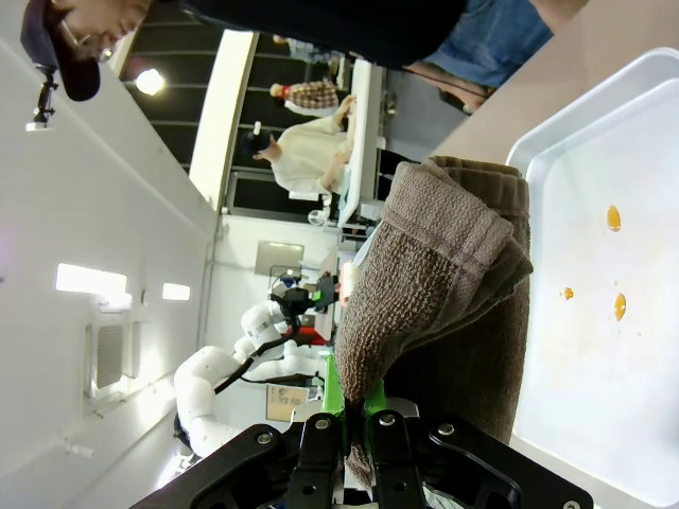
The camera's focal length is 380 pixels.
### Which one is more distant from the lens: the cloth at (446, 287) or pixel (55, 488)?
Pixel (55, 488)

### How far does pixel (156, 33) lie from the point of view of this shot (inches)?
200.8 in

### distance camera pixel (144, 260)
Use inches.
130.5 in

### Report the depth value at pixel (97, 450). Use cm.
230.1 cm

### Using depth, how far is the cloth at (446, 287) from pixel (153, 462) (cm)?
437.5 cm

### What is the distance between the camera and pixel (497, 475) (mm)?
78 mm

